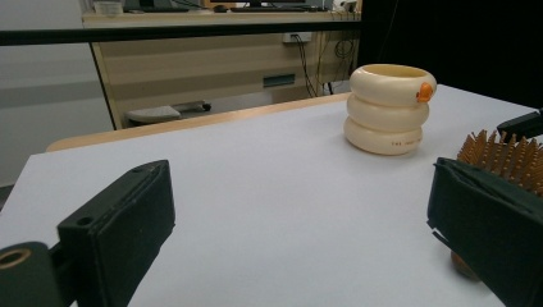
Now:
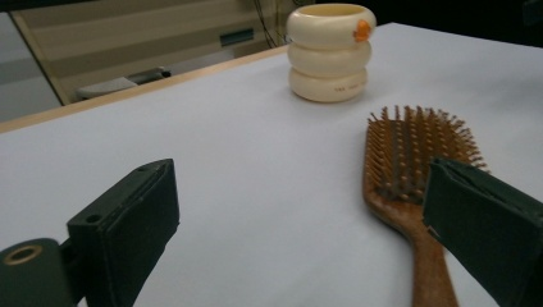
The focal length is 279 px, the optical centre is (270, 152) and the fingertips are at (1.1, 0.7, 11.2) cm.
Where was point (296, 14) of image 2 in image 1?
[359, 71]
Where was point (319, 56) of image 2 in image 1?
[378, 111]
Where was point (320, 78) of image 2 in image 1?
[377, 131]
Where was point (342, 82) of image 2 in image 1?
[397, 137]
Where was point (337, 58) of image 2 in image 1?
[396, 114]
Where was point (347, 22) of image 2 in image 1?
[410, 83]
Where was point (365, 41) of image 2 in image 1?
[425, 102]
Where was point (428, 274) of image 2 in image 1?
out of view
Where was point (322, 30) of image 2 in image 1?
[385, 87]
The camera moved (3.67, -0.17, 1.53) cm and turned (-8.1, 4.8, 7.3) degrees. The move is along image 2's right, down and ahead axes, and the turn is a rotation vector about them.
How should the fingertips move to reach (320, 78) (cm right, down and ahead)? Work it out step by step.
Same point in image 1: (377, 131)
Lens distortion: small
Corrected for the turn = (377, 131) rotated by (8.1, -4.8, -7.3) degrees = (347, 80)
Disparity in x = 347 − 320 = 27 px
Pixels from centre = 347 − 270 = 77 px
Depth = (focal length × move right − pixels from centre × move ahead) / disparity = (279 × 3.67 − 77 × 1.53) / 27 = (1023.93 − 117.81) / 27 = 906.12 / 27 = 33.6 cm
Right of the camera = (x − centre x) × depth / focal length = (320 − 270) × 33.6 / 279 = 6.0 cm
Down from the camera = (y − centre y) × depth / focal length = (78 − 152) × 33.6 / 279 = -8.9 cm
From the fingertips = (right, down, depth) − fingertips = (6.0, -8.9, 33.6) − (1.1, 0.7, 11.2) = (4.9, -9.6, 22.4) cm
Between the fingers? no
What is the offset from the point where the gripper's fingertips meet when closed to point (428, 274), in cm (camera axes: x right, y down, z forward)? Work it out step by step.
Same point in image 1: out of view, so can't triangulate
Depth by eye ≈ 14.6 cm
Right of the camera ≈ 8.4 cm
Down from the camera ≈ 6.5 cm
From the fingertips = (right, down, depth) − fingertips = (8.4, 6.5, 14.6) − (1.1, 0.7, 11.2) = (7.3, 5.8, 3.4) cm
Between the fingers? no
